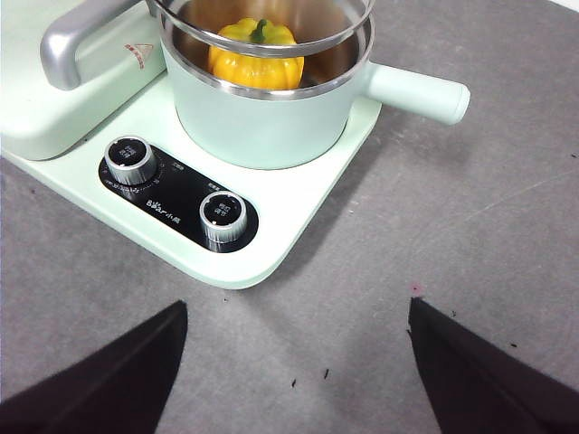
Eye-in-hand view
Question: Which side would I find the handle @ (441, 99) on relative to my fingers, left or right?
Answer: right

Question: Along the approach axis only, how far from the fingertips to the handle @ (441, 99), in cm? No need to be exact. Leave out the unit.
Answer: 21

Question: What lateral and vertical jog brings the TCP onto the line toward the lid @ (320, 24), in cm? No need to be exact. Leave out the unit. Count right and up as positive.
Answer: (2, 10)

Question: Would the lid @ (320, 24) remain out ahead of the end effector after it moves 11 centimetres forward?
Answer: yes

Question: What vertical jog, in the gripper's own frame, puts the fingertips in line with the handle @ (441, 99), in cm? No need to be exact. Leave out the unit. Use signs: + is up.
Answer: 4

